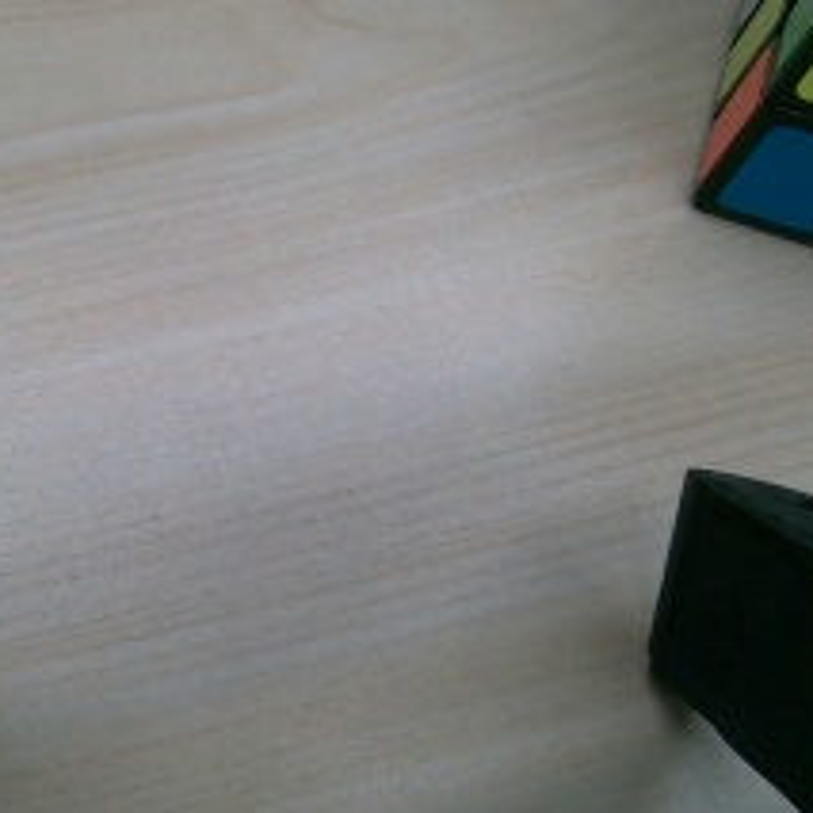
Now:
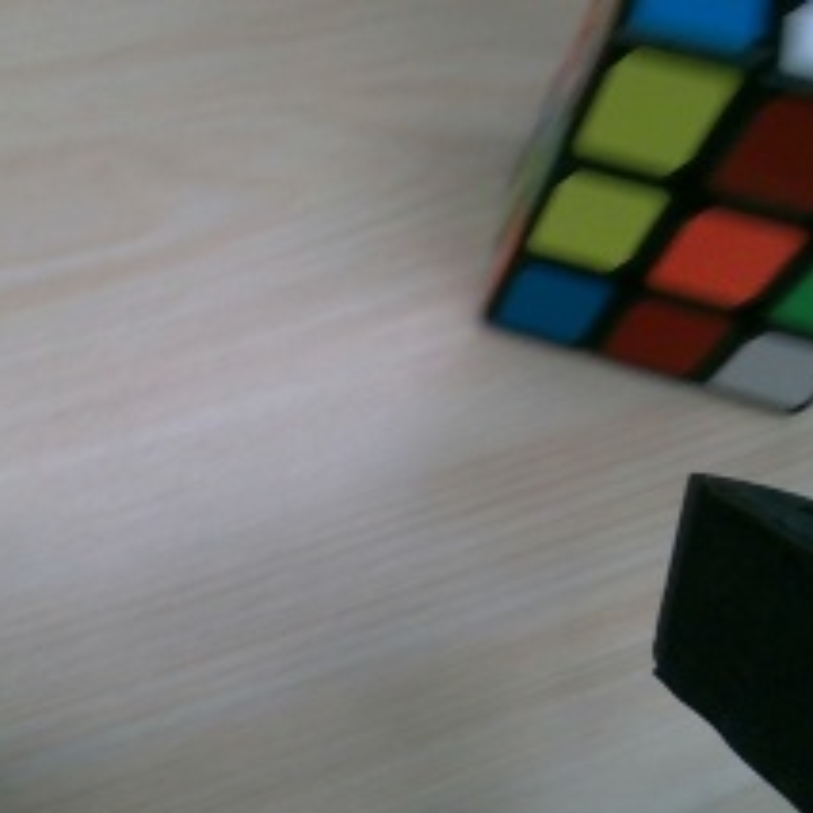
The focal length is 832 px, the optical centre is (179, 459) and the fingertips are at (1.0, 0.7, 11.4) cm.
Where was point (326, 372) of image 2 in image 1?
[502, 254]
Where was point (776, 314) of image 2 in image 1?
out of view
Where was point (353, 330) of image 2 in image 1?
[534, 207]
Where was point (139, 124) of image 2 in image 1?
out of view
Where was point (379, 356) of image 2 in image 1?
[566, 240]
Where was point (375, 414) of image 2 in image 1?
[562, 306]
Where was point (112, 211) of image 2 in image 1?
[245, 60]
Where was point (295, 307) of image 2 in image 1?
[465, 177]
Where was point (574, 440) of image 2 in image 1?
[803, 352]
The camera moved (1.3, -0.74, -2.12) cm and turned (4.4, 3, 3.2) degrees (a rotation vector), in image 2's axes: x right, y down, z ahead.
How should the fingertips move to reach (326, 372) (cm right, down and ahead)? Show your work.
In image 1: (502, 254)
Lens distortion: small
Corrected for the turn = (502, 254) rotated by (-4.4, -3, -3.2) degrees = (438, 308)
Shift in x = 438 - 326 = 112 px
Pixels from centre = 438 - 179 = 259 px
Depth = (focal length * move right - pixels from centre * move ahead) / shift = (832 * 1.3 - 259 * (-2.12)) / 112 = (1081.6 - (-549.08)) / 112 = 1630.68 / 112 = 14.6 cm
Right of the camera = (x - centre x) * depth / focal length = (326 - 179) * 14.6 / 832 = 2.6 cm
Down from the camera = (y - centre y) * depth / focal length = (372 - 459) * 14.6 / 832 = -1.5 cm
From the fingertips = (right, down, depth) - fingertips = (2.6, -1.5, 14.6) - (1.0, 0.7, 11.4) = (1.6, -2.2, 3.2) cm
Would the fingertips close on that exact spot? no
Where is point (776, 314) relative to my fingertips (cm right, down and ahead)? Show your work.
In image 1: out of view, so can't triangulate
Estimated depth ~ 12.7 cm
Right of the camera = (x - centre x) * depth / focal length = (776 - 179) * 12.7 / 832 = 9.1 cm
Down from the camera = (y - centre y) * depth / focal length = (314 - 459) * 12.7 / 832 = -2.2 cm
From the fingertips = (right, down, depth) - fingertips = (9.1, -2.2, 12.7) - (1.0, 0.7, 11.4) = (8.1, -2.9, 1.3) cm
Would the fingertips close on that exact spot? no
